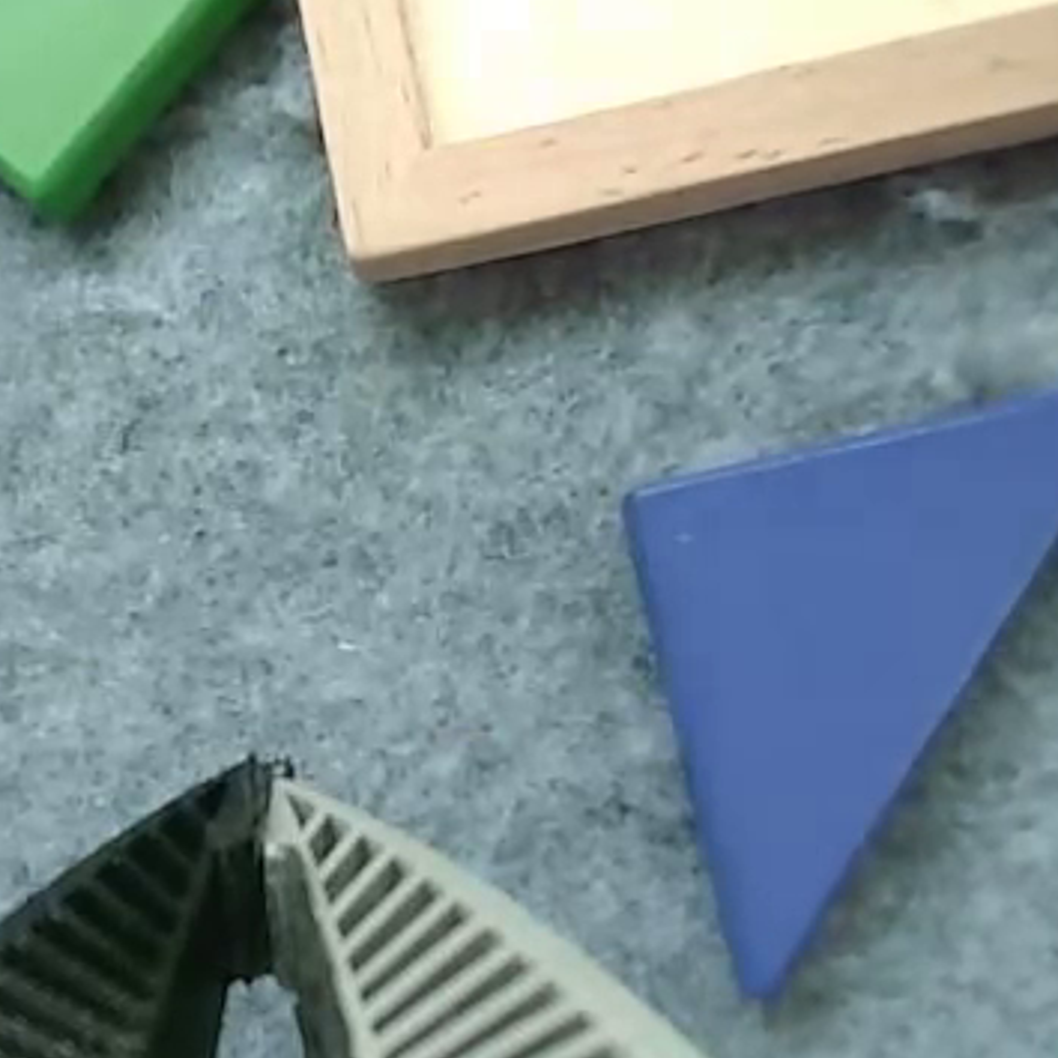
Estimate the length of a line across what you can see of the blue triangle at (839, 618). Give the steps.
Real span ≈ 3.2 cm
Edge pixels: (636, 492), (958, 693)
Span in the image = √((958 − 636)² + (693 − 492)²) = 380 px
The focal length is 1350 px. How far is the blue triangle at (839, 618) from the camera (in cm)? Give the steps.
Depth = focal length × real span ÷ span in the image = 1350 × 3.2 ÷ 380 = 11.4 cm
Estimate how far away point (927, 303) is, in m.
0.128
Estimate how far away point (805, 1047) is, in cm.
12.5
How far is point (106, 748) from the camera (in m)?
0.138
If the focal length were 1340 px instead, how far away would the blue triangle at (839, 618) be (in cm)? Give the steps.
Depth = focal length × real span ÷ span in the image = 1340 × 3.2 ÷ 380 = 11.3 cm
